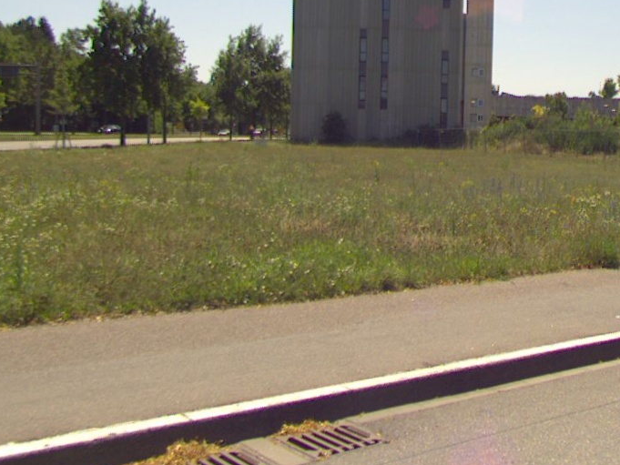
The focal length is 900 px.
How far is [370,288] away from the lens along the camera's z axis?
821cm

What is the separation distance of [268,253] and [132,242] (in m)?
2.04

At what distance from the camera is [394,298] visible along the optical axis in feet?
25.9

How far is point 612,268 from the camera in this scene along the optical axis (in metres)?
9.61

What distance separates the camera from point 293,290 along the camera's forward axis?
25.8 feet

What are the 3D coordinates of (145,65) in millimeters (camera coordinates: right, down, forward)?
(-11680, -11603, 66254)

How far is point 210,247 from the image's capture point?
8.28 m

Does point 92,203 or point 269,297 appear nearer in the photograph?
point 269,297

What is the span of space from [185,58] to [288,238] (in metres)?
68.8

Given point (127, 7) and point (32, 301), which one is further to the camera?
point (127, 7)

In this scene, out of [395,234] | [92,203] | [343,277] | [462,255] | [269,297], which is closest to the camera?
[269,297]

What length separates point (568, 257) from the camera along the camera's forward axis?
977cm

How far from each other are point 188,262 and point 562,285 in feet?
11.6

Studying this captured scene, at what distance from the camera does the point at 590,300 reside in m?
7.92

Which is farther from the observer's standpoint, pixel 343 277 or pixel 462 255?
pixel 462 255

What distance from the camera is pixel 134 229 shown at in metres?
11.1

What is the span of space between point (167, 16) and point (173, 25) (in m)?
1.23

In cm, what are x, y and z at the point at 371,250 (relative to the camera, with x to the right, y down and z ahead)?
(63, 17, 896)

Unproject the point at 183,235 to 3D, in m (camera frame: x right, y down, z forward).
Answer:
(-1.35, 0.01, 10.17)

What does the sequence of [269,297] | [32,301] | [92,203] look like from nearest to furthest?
[32,301], [269,297], [92,203]

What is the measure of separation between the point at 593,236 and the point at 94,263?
5.46 meters

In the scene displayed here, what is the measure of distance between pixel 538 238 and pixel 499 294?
8.23 ft

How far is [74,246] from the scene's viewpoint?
9.54 metres
